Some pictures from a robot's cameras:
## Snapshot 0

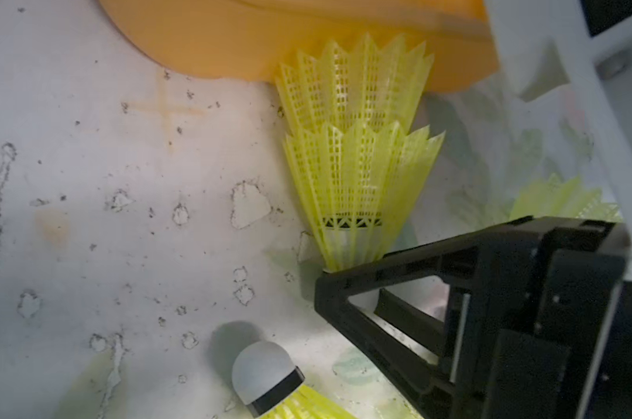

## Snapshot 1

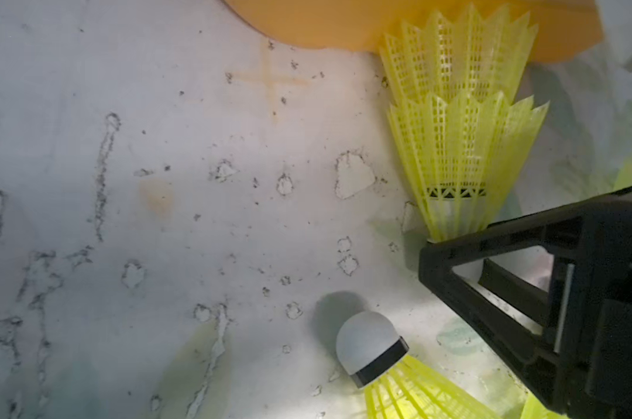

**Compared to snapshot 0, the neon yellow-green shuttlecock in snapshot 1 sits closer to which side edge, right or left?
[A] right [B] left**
A

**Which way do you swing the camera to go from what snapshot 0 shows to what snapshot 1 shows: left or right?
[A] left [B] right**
A

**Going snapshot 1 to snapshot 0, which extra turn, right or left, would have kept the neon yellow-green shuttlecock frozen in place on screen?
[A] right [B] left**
B

